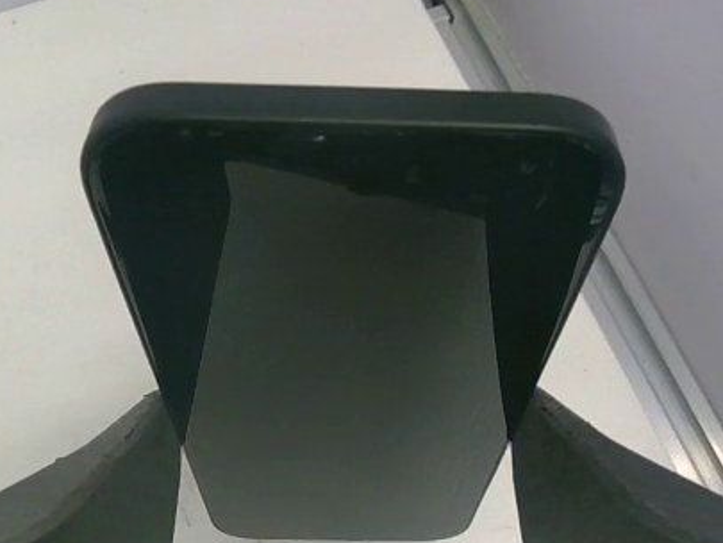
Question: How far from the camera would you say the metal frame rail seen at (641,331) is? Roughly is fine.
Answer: 36 cm

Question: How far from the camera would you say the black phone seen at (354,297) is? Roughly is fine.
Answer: 11 cm

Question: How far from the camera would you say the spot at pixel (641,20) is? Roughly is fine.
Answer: 31 cm

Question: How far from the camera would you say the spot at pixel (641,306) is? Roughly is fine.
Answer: 36 cm

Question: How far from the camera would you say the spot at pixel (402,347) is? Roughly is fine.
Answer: 12 cm

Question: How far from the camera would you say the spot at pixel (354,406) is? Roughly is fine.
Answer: 13 cm

